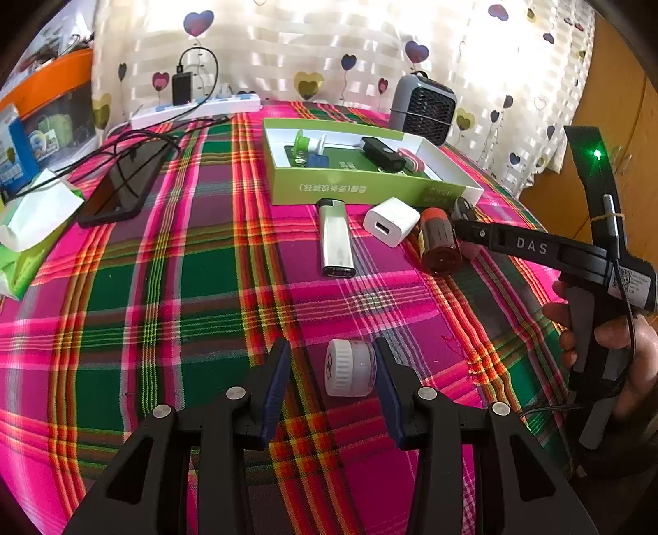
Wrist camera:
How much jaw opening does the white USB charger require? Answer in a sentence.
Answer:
The estimated width of the white USB charger is 0.034 m.
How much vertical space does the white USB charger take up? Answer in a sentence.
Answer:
The white USB charger stands 0.021 m high.
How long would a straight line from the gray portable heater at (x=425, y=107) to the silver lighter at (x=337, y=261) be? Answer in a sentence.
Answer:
The vector from the gray portable heater at (x=425, y=107) to the silver lighter at (x=337, y=261) has a length of 0.346 m.
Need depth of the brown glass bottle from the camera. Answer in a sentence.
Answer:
The camera is separated from the brown glass bottle by 0.166 m.
